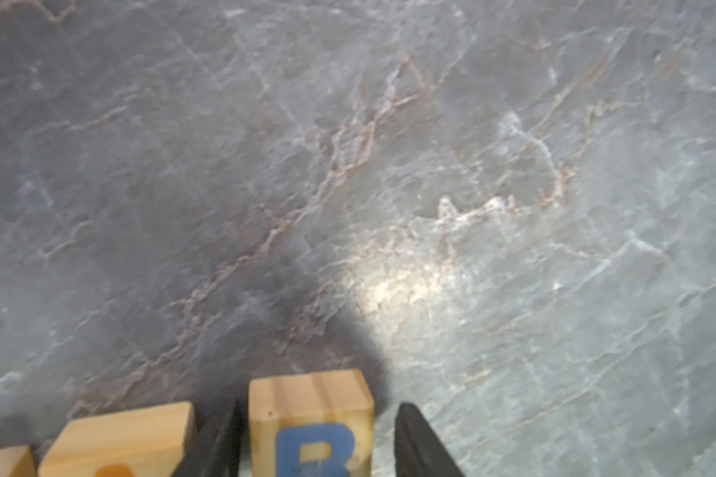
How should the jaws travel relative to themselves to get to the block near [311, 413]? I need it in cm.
right 0.2 centimetres, up 1.4 centimetres, back 0.7 centimetres
